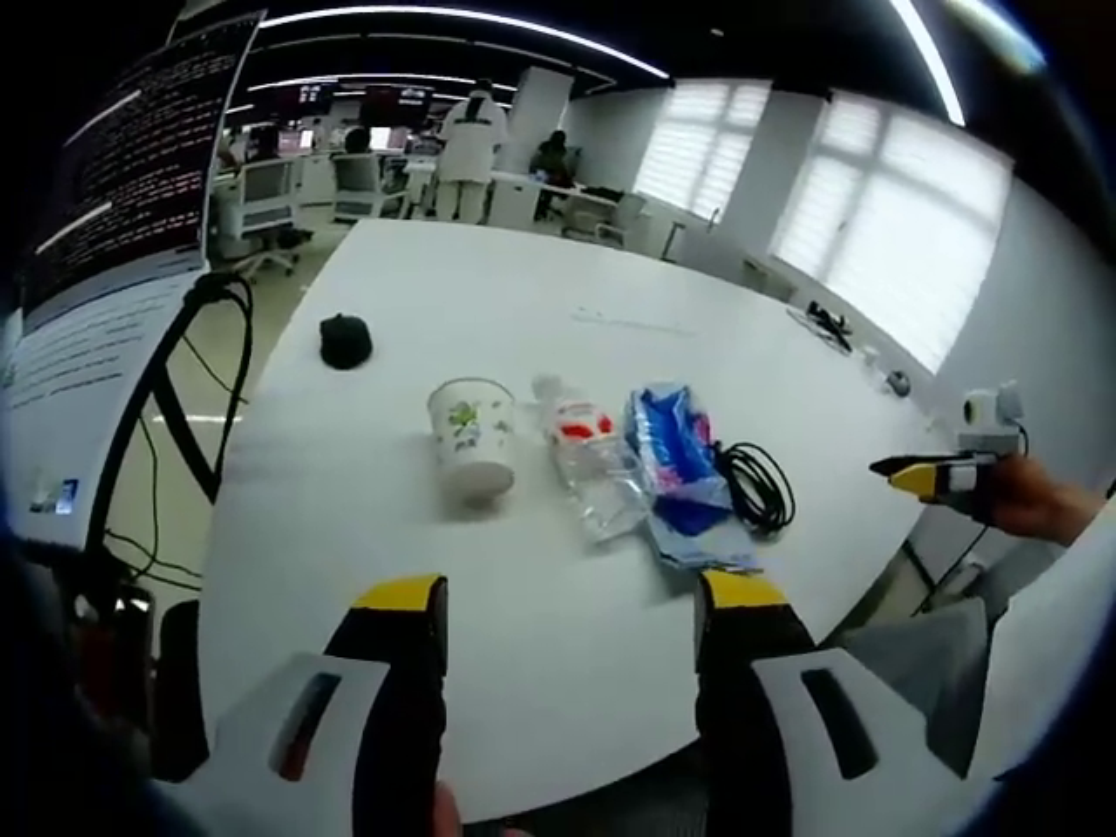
On which side should I place a label so it sits over the black mouse, right or left?
=> left
If a grasp were aimed at the exact centre of this view, on which side of the black mouse would the gripper close, left or right?
=> right
